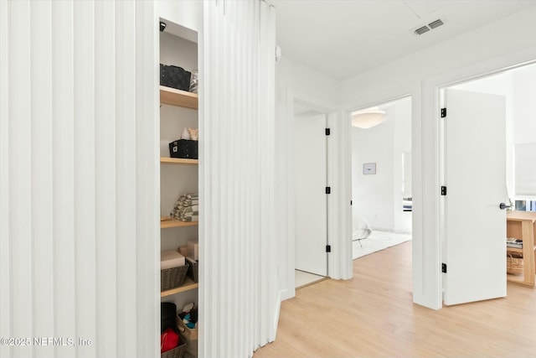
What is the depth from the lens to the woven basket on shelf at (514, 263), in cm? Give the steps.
Edge pixels: (514, 251), (514, 275)
True size across the line of sight ≈ 30.5 cm
Size in pixels = 275 − 251 = 24 px
Focal length ≈ 250 px
Distance from the camera = focal length × true size / size in pixels = 250 × 30.5 / 24 = 317.7 cm
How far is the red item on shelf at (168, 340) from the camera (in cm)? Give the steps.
Edge pixels: (169, 328), (168, 351)
True size across the line of sight ≈ 14.1 cm
Size in pixels = √((169 − 168)² + (351 − 328)²) = 23 px
Distance from the camera = focal length × true size / size in pixels = 250 × 14.1 / 23 = 153.3 cm
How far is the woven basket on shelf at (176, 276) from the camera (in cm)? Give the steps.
Edge pixels: (160, 273), (188, 273)
True size across the line of sight ≈ 16.5 cm
Size in pixels = 188 − 160 = 28 px
Distance from the camera = focal length × true size / size in pixels = 250 × 16.5 / 28 = 147.3 cm
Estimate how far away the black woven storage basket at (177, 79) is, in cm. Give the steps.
Edge pixels: (159, 73), (190, 80)
True size across the line of sight ≈ 19.6 cm
Size in pixels = √((190 − 159)² + (80 − 73)²) = 32 px
Distance from the camera = focal length × true size / size in pixels = 250 × 19.6 / 32 = 153.1 cm
